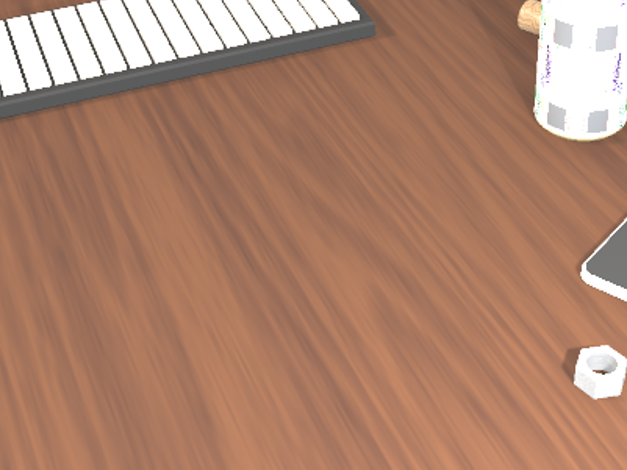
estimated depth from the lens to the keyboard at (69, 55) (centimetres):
96
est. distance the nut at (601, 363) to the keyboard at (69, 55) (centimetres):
49
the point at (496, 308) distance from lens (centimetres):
73
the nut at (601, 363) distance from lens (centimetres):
69
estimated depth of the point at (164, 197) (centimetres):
83
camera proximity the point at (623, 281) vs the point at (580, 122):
point at (623, 281)
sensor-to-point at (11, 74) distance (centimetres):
93
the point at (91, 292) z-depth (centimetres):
76
